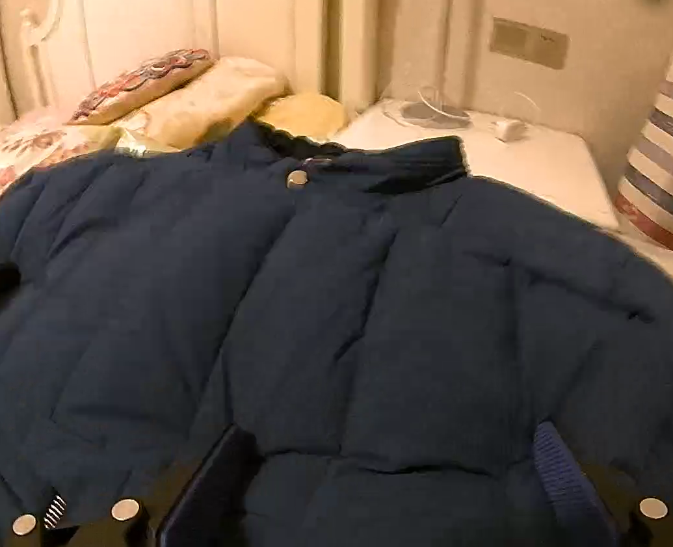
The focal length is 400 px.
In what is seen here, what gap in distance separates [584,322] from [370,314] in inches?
3.35

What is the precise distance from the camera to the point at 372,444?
0.107 m

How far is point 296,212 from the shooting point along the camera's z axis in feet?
0.604

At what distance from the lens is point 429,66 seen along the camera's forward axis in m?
0.854

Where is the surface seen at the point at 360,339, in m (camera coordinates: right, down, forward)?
(0.008, 0.022, 0.133)

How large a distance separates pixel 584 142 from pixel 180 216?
928 mm

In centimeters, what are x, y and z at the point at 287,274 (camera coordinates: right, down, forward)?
(-1.8, 0.0, 15.2)

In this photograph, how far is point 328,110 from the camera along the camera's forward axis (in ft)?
2.788

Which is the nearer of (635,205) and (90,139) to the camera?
(90,139)

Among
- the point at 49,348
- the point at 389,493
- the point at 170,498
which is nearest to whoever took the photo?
the point at 170,498

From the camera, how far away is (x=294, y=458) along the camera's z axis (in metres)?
0.109

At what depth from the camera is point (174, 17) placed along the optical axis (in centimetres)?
92.7

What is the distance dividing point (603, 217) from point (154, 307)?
0.631 meters

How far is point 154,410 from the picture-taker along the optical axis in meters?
0.115

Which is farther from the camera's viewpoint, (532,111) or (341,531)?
(532,111)

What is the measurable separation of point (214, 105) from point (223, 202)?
2.234 feet

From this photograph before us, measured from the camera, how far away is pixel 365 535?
0.284ft
